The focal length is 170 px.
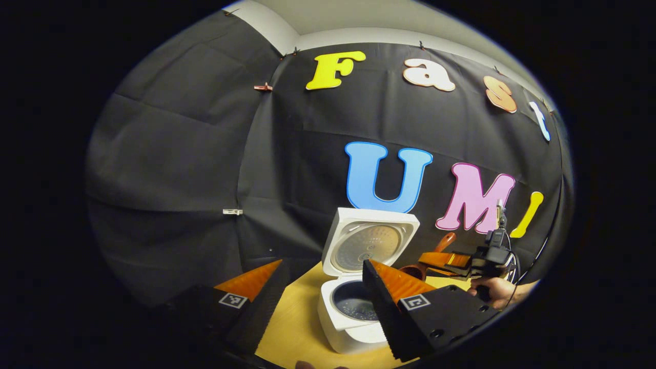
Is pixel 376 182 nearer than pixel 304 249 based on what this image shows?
Yes

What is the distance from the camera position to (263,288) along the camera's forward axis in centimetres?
8.9

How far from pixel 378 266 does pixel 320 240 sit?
70.8 cm

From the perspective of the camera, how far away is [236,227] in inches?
27.48

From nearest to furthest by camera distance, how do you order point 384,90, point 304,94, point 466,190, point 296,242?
1. point 466,190
2. point 384,90
3. point 304,94
4. point 296,242

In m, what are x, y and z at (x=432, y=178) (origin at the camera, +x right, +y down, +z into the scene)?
(0.398, -0.044, 0.528)

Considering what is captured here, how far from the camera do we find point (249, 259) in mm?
738

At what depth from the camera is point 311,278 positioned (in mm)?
585

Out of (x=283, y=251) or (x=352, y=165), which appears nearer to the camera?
(x=352, y=165)

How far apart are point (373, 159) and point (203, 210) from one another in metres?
0.731

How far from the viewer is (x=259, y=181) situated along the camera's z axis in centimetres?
75.6

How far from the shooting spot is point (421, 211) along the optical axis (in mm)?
562

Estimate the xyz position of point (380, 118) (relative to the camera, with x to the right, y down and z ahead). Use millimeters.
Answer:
(214, -316, 576)

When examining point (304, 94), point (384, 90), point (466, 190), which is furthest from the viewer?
point (304, 94)

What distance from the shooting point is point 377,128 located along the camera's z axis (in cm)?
58.7

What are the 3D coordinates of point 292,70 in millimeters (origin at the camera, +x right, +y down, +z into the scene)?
(-199, -768, 695)

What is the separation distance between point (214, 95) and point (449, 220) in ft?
3.700

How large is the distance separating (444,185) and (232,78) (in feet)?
3.447

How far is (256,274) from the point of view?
109 mm

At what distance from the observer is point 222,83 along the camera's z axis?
0.460 m

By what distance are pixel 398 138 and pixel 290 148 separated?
19.05 inches

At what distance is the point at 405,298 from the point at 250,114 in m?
0.891

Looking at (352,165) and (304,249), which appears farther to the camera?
(304,249)
